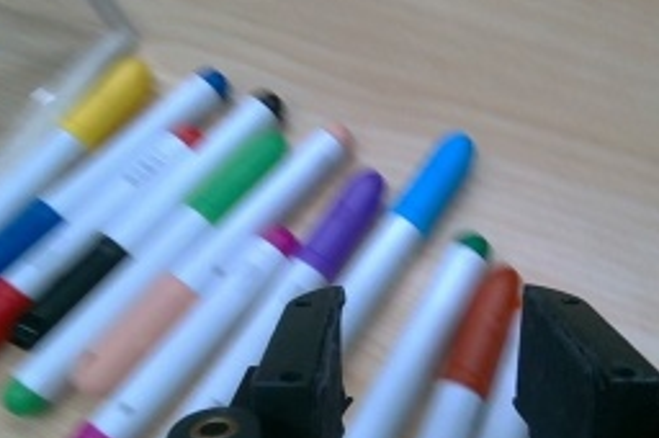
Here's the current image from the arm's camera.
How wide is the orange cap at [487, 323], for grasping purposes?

About 0.015 m.

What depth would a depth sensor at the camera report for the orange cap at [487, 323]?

Depth: 0.188 m.

